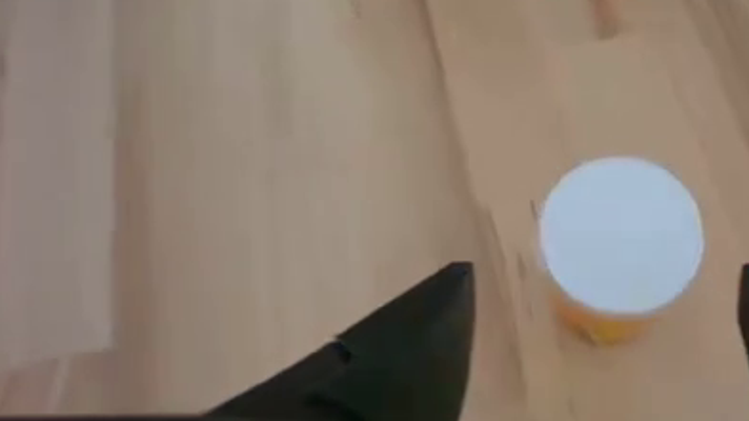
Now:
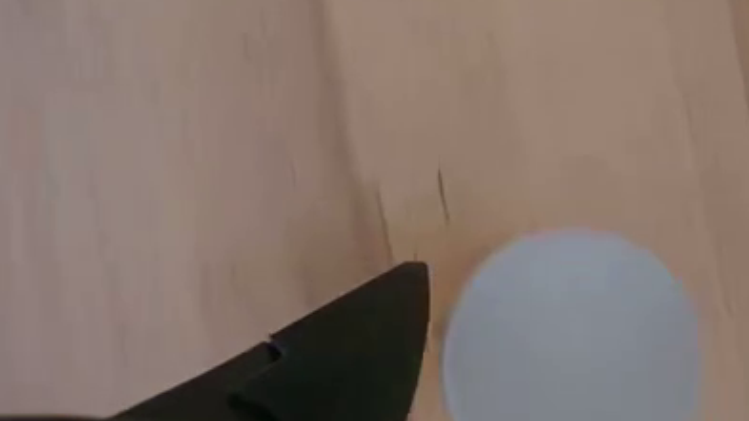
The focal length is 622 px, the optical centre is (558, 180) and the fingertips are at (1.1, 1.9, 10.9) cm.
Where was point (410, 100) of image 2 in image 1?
[507, 155]
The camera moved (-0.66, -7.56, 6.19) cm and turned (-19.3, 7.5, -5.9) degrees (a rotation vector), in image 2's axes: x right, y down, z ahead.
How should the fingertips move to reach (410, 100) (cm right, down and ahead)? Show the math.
Same point in image 1: (507, 155)
Lens distortion: small
Corrected for the turn = (507, 155) rotated by (19.3, -7.5, 5.9) degrees = (431, -79)
Parallax in y = -79 - 100 = -179 px
Pixels from centre = -79 - 180 = -259 px
Depth = (focal length * move down - pixels from centre * move ahead) / parallax = (622 * (-7.56) - (-259) * 6.19) / (-179) = (-4702.32 - (-1603.21)) / (-179) = -3099.11 / (-179) = 17.3 cm
Right of the camera = (x - centre x) * depth / focal length = (410 - 558) * 17.3 / 622 = -4.1 cm
Down from the camera = (y - centre y) * depth / focal length = (100 - 180) * 17.3 / 622 = -2.2 cm
Offset = (right, down, depth) - fingertips = (-4.1, -2.2, 17.3) - (1.1, 1.9, 10.9) = (-5.2, -4.1, 6.4) cm
Between the fingers? no
